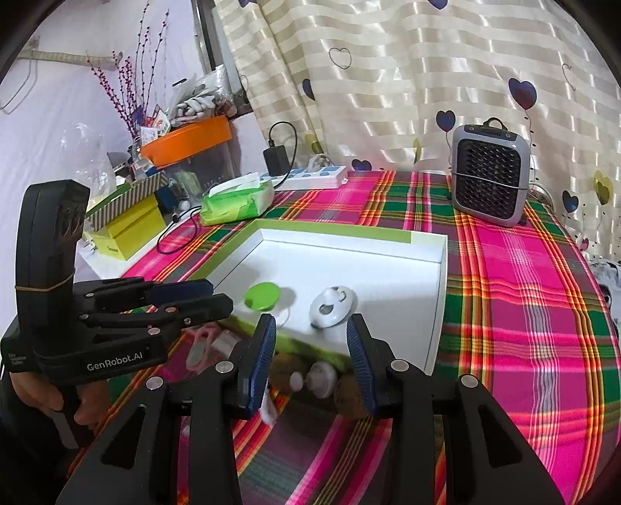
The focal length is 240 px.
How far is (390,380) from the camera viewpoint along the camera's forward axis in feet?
0.24

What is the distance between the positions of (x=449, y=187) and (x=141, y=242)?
2.181 feet

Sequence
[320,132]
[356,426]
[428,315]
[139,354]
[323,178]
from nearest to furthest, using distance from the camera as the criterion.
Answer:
[139,354] → [356,426] → [428,315] → [323,178] → [320,132]

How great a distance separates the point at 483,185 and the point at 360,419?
30.9cm

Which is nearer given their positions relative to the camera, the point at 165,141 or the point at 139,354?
the point at 139,354

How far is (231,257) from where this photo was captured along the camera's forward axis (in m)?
0.29

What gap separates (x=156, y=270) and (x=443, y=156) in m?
0.59

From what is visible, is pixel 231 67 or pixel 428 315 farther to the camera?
pixel 231 67

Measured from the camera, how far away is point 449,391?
64mm

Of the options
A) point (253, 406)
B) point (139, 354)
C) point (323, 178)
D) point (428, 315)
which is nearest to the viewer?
point (253, 406)

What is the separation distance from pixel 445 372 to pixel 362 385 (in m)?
0.10

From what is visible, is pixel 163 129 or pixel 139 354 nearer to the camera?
pixel 139 354

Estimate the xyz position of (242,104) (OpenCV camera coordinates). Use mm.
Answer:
(-194, -450, 562)

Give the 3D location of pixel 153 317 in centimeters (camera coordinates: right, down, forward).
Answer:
(-9.2, 3.3, 11.6)

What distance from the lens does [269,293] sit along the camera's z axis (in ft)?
0.67

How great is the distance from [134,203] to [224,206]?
231 millimetres

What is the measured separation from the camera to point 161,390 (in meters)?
0.06

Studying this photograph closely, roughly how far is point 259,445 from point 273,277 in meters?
0.18

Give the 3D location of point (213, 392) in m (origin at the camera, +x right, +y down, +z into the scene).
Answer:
(-0.031, 0.042, 0.064)

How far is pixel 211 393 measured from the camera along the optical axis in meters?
0.06

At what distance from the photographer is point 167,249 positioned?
40.0 cm

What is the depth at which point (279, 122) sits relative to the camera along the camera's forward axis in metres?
0.47

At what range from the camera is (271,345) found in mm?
105
